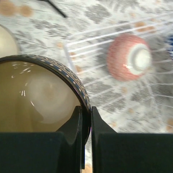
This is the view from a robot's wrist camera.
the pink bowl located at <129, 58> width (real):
98 mm
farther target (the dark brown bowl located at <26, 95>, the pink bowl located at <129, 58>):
the pink bowl
